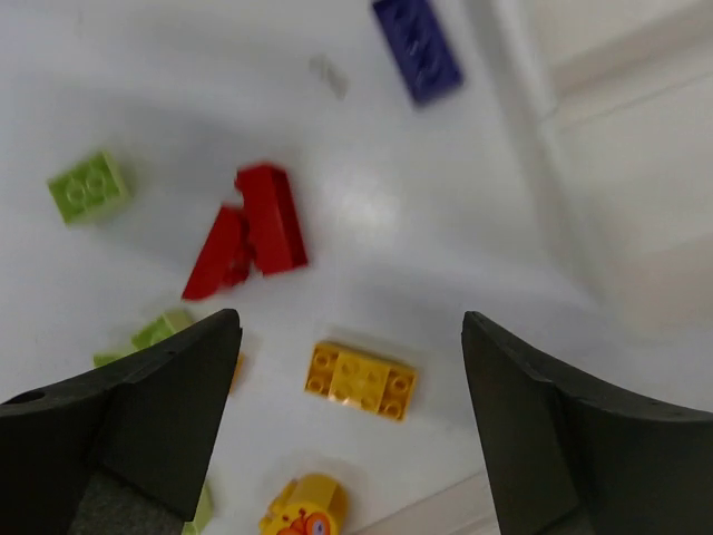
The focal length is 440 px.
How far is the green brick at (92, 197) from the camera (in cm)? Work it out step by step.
True size ≈ 3.4 cm
Edge pixels: (76, 167), (101, 214)
Size in pixels = √((101 - 76)² + (214 - 167)²) = 53 px
Depth = focal length × true size / size in pixels = 440 × 3.4 / 53 = 28.2 cm
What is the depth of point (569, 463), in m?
0.07
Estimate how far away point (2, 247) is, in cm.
31.1
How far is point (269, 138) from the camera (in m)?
0.27
